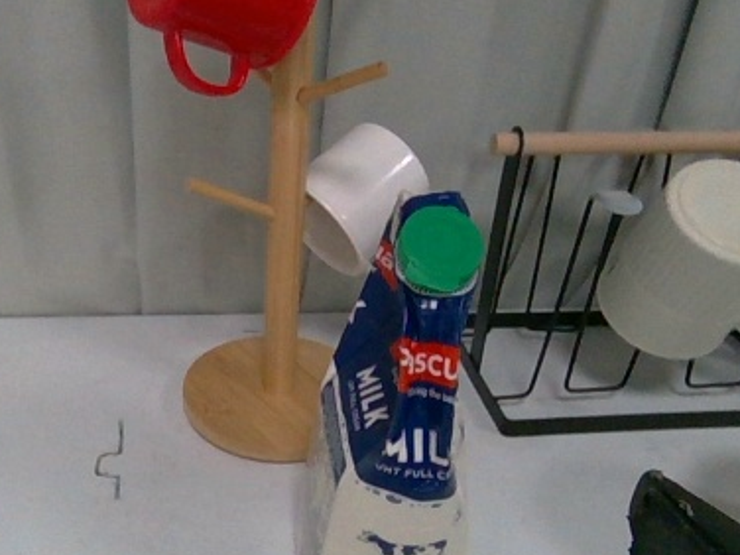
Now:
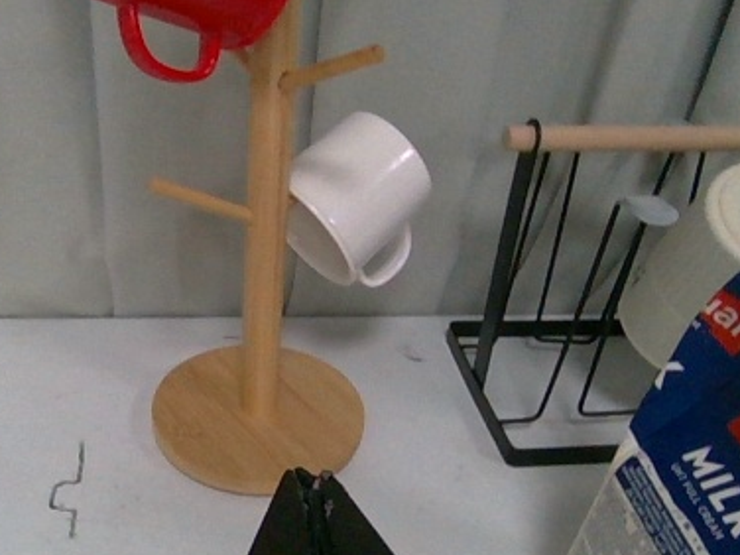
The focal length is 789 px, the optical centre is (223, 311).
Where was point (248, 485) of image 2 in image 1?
[273, 453]
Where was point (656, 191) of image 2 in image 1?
[629, 189]
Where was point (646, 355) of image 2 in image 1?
[623, 333]
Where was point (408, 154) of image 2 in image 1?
[409, 159]
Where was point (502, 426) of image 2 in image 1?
[497, 401]
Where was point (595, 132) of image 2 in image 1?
[572, 138]
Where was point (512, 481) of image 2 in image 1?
[506, 448]
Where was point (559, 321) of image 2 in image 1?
[547, 313]
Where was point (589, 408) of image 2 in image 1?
[574, 385]
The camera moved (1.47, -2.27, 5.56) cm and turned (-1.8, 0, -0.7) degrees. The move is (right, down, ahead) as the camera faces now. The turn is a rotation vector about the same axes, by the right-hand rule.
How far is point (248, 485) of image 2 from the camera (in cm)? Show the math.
In image 1: (273, 453)
Lens distortion: small
Without the rotation = (273, 453) rotated by (1.8, 0, 0.7) degrees = (271, 428)
Shift in y = 428 - 485 = -57 px
Pixels from centre = 428 - 311 = 117 px
Depth = (focal length × move down - pixels from centre × move ahead) / shift = (789 × (-2.27) - 117 × 5.56) / (-57) = (-1791.03 - 650.52) / (-57) = -2441.55 / (-57) = 42.8 cm
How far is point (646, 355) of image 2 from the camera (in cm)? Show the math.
In image 1: (623, 333)
Lens distortion: small
Without the rotation = (623, 333) rotated by (1.8, 0, 0.7) degrees = (623, 313)
Shift in y = 313 - 355 = -42 px
Pixels from centre = 313 - 311 = 2 px
Depth = (focal length × move down - pixels from centre × move ahead) / shift = (789 × (-2.27) - 2 × 5.56) / (-42) = (-1791.03 - 11.12) / (-42) = -1802.15 / (-42) = 42.9 cm
